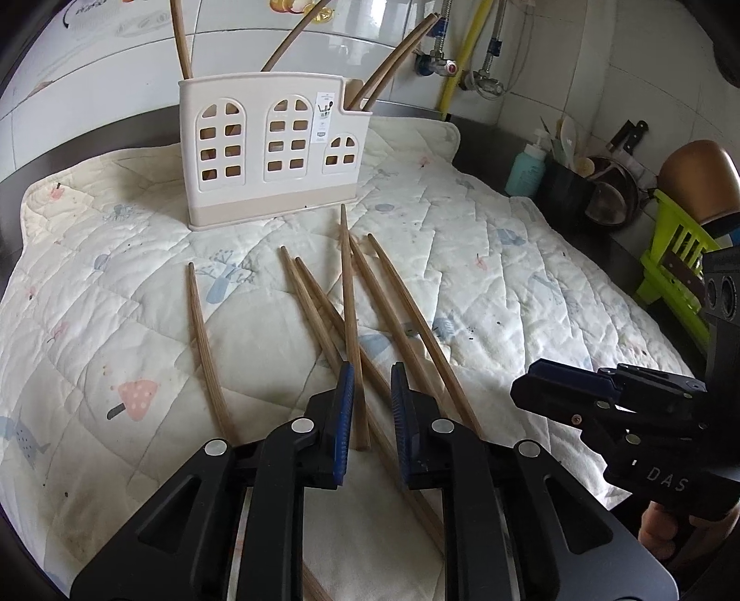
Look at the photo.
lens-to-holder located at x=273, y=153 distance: 22 cm
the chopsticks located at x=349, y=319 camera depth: 17 cm
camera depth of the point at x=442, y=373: 16 cm
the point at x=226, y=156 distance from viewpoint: 20 cm
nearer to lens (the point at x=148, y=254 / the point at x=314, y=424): The point at x=314, y=424
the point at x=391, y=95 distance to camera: 41 cm
